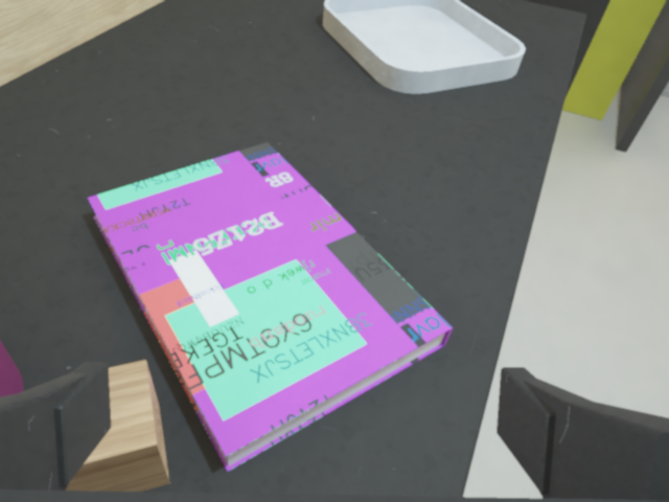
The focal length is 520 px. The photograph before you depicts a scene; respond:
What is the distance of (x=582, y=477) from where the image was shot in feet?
0.359

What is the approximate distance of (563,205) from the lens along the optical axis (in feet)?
5.192

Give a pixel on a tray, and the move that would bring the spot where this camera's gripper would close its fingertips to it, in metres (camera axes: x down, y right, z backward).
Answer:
(422, 43), offset (-0.293, 0.115, -0.492)

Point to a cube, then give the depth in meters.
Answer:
(128, 437), 0.223 meters

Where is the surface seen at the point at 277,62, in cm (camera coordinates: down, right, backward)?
(-21.2, -6.5, -58.0)

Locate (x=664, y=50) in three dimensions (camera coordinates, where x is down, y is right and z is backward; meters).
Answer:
(-0.614, 1.006, -1.675)

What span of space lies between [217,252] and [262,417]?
0.122 meters

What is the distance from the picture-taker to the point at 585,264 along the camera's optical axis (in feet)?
4.641

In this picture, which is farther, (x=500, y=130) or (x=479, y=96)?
(x=479, y=96)

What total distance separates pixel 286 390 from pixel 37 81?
0.438m

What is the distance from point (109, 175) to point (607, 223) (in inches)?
58.31

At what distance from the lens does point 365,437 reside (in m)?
0.283

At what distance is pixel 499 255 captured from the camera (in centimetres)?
39.4

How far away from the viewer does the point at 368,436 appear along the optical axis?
0.284 m

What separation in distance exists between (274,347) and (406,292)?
0.306 ft

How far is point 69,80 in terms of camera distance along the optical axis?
1.689 feet

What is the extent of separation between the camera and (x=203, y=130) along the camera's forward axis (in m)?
0.473

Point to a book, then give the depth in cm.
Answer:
[261,296], 31.9 cm
